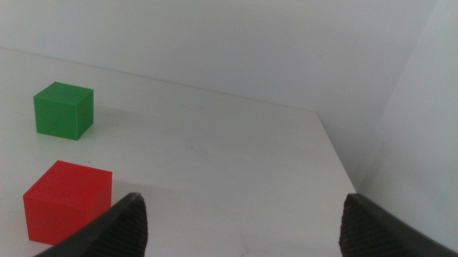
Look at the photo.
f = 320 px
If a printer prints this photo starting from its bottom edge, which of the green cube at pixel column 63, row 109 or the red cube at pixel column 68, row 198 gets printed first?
the red cube
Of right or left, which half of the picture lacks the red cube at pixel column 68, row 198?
right
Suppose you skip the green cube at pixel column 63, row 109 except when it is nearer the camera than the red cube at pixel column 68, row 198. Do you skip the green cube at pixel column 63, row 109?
yes
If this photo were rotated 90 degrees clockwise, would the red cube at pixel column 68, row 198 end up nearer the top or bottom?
top
